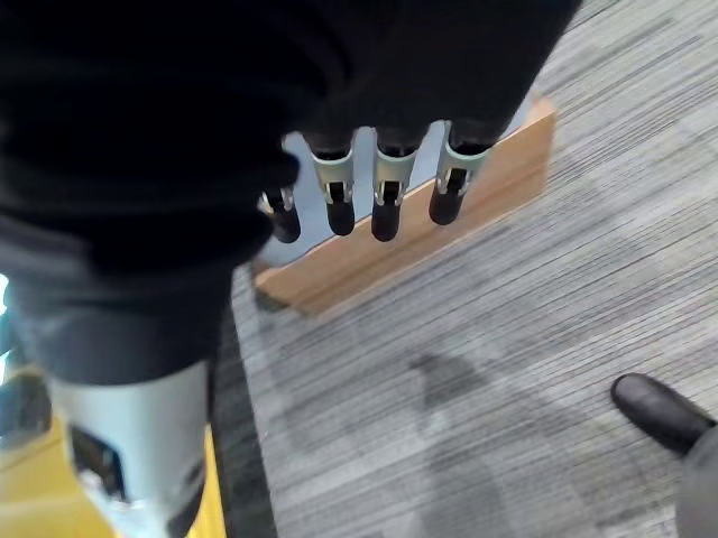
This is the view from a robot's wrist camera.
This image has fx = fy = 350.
Estimate the distance that separates the surface at column 617, row 316 and the surface at column 545, row 68.
453 mm
Depth of the surface at column 580, row 416 from the viewer?
475 mm
More than 260 mm between the camera and the surface at column 249, row 481?
yes
If I'm looking through this camera, how far away is the surface at column 324, row 455?
599 mm
